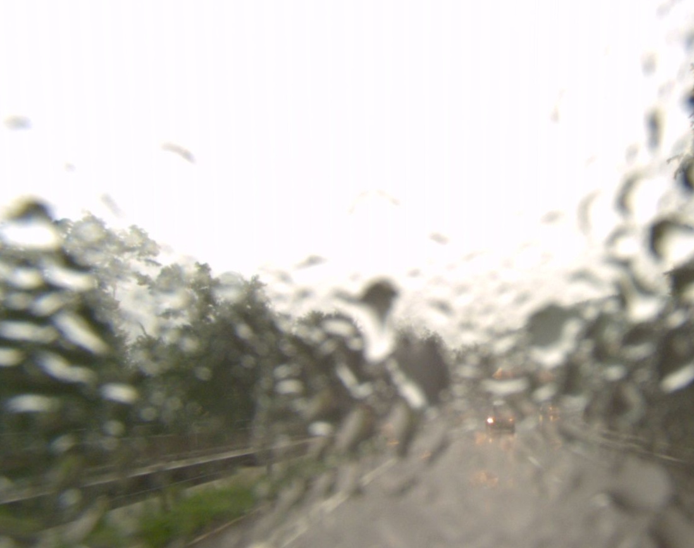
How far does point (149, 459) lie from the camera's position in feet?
67.1

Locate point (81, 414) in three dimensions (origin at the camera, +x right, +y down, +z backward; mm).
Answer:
(-10658, 5866, -24620)

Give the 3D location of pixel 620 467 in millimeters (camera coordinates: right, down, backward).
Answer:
(7101, 4867, -13418)

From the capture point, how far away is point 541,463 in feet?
49.6

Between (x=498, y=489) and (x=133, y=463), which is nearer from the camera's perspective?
(x=498, y=489)

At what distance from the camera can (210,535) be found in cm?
687

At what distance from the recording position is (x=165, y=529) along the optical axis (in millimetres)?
6326

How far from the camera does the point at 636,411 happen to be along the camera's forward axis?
25397 mm

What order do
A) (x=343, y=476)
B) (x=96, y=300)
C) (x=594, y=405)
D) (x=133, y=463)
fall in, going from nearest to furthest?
(x=343, y=476) → (x=133, y=463) → (x=594, y=405) → (x=96, y=300)

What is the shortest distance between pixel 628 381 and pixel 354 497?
975 inches

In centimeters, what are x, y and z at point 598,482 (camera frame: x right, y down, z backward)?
(532, 431, -1096)

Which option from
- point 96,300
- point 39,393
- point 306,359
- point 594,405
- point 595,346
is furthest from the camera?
point 306,359

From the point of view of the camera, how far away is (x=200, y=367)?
109 ft

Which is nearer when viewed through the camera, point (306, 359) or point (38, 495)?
point (38, 495)

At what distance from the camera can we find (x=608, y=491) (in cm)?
971

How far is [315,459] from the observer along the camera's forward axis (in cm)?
1451

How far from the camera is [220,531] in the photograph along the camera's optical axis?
23.2 ft

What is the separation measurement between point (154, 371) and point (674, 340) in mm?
27204

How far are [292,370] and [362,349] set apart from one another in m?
17.1

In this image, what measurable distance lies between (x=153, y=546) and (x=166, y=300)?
5166cm

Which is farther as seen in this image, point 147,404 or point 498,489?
point 147,404

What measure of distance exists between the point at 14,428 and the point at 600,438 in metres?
24.4

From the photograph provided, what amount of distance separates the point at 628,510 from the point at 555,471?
5610mm
